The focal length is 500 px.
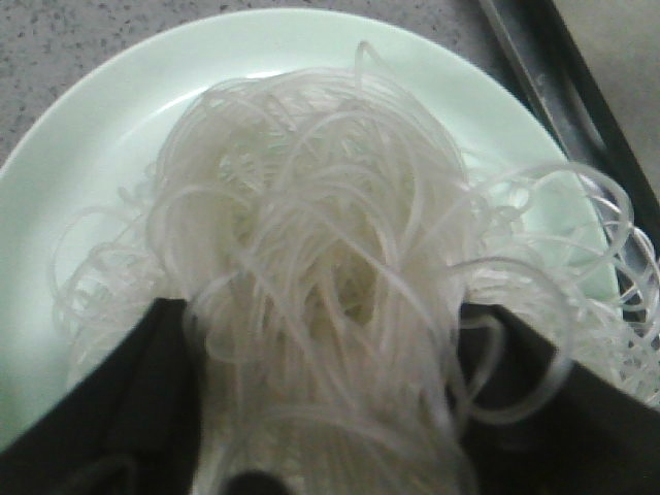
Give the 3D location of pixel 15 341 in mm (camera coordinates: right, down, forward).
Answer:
(-86, 32, 139)

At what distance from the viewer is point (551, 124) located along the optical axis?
160mm

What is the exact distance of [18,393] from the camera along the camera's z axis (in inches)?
5.34

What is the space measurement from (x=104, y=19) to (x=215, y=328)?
12.9 centimetres

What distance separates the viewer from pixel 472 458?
0.088 meters

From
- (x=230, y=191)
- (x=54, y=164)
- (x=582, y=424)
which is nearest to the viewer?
(x=582, y=424)

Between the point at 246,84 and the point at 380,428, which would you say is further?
the point at 246,84

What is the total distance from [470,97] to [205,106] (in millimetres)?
85

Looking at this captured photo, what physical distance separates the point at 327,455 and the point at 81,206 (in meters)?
0.110

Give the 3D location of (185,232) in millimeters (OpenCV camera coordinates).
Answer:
(-33, 2, 115)

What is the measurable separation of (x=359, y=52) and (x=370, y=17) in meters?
0.031

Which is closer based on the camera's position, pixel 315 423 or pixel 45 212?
pixel 315 423

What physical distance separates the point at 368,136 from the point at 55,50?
115mm

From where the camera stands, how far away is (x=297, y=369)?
9.1cm

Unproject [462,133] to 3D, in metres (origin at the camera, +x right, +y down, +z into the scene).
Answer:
(0.044, -0.031, 0.171)

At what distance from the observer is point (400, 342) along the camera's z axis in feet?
0.306

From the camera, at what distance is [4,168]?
5.48 inches

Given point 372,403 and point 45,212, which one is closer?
point 372,403

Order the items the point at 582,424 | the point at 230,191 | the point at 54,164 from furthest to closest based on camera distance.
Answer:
the point at 54,164, the point at 230,191, the point at 582,424

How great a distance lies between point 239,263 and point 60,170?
8.0 centimetres

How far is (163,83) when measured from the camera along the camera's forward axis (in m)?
0.159

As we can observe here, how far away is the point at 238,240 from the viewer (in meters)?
0.110

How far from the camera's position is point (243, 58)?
0.543 feet
